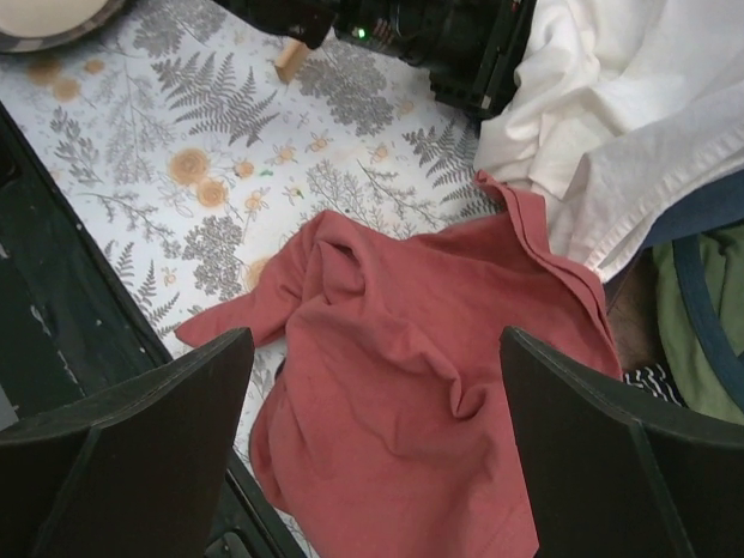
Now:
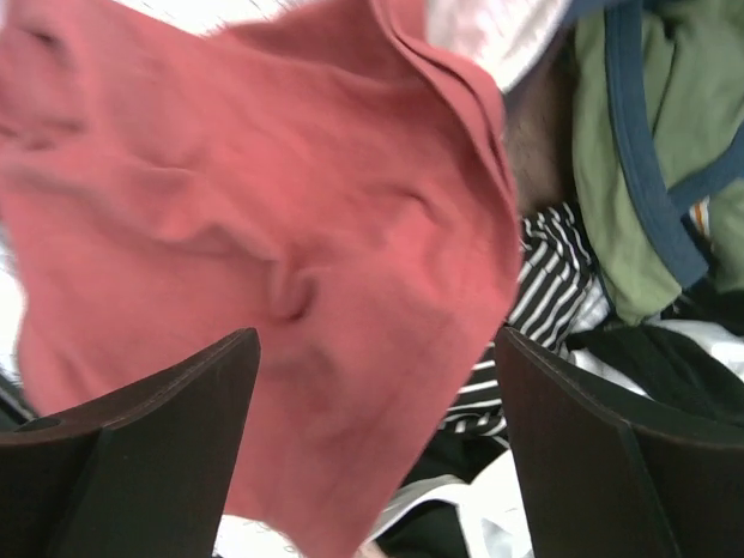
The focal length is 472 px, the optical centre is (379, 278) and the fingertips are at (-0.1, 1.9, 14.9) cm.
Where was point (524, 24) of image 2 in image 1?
[617, 247]
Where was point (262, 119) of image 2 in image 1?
[440, 292]
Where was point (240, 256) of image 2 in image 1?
[430, 376]
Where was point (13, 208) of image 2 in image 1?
[296, 337]
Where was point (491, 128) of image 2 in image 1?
[599, 307]
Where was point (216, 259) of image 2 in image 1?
[413, 377]
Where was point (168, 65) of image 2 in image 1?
[384, 258]
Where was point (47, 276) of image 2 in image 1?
[306, 379]
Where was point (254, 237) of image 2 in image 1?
[443, 363]
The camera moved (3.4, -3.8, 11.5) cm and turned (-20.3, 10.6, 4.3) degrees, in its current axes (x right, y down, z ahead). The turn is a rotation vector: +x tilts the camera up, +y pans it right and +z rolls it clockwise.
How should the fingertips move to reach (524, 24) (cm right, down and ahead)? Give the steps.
In image 1: (617, 247)
Lens distortion: small, but the parallax is too slight for a reliable depth
Estimated depth ≈ 16.4 cm
Right of the camera = (x - centre x) * depth / focal length = (524 - 379) * 16.4 / 472 = 5.0 cm
Down from the camera = (y - centre y) * depth / focal length = (24 - 278) * 16.4 / 472 = -8.8 cm
From the fingertips = (right, down, depth) - fingertips = (5.0, -8.8, 16.4) - (-0.1, 1.9, 14.9) = (5.1, -10.7, 1.5) cm
Between the fingers? no
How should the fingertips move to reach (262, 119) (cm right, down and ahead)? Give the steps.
In image 1: (440, 292)
Lens distortion: small
Corrected for the turn = (440, 292) rotated by (20.3, -10.6, -4.3) degrees = (347, 118)
Shift in x = 347 - 262 = 85 px
Pixels from centre = 347 - 379 = -32 px
Depth = (focal length * move right - pixels from centre * move ahead) / shift = (472 * 3.4 - (-32) * 11.5) / 85 = (1604.8 - (-368)) / 85 = 1972.8 / 85 = 23.2 cm
Right of the camera = (x - centre x) * depth / focal length = (262 - 379) * 23.2 / 472 = -5.8 cm
Down from the camera = (y - centre y) * depth / focal length = (119 - 278) * 23.2 / 472 = -7.8 cm
From the fingertips = (right, down, depth) - fingertips = (-5.8, -7.8, 23.2) - (-0.1, 1.9, 14.9) = (-5.7, -9.7, 8.3) cm
Between the fingers? no
